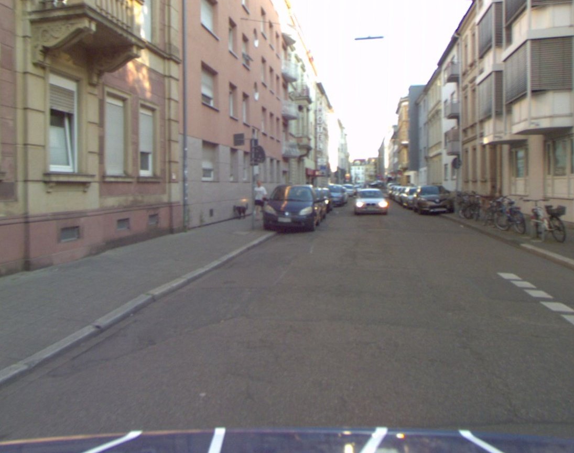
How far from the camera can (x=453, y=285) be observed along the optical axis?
28.1 ft

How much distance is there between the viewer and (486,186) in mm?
28600

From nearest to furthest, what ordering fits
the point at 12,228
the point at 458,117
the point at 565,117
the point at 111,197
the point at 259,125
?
1. the point at 12,228
2. the point at 111,197
3. the point at 565,117
4. the point at 259,125
5. the point at 458,117

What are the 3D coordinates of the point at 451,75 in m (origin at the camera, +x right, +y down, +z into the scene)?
(11.23, -10.81, 35.06)

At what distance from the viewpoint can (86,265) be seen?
8.94 meters

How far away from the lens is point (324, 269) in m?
9.75

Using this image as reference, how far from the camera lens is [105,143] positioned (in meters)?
10.0

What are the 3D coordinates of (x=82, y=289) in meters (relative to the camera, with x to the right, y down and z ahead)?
(-3.24, 0.99, 7.13)

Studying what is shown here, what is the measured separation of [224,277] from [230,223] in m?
10.5

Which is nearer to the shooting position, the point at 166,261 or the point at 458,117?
the point at 166,261

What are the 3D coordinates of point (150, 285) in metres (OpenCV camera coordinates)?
(-2.32, 0.98, 7.75)

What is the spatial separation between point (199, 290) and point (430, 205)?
20.6m

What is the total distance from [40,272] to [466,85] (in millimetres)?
32079

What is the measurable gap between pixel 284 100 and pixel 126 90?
2350 centimetres

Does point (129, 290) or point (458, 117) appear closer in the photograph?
point (129, 290)

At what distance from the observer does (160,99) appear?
12.8 meters

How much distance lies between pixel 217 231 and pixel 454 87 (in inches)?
1150

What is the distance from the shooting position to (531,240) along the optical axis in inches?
578

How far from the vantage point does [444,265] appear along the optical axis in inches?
419

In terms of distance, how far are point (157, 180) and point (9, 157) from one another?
5.75 m

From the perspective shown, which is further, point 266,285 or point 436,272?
point 436,272

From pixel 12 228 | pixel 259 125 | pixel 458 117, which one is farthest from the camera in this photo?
pixel 458 117

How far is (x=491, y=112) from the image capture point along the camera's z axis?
2224cm
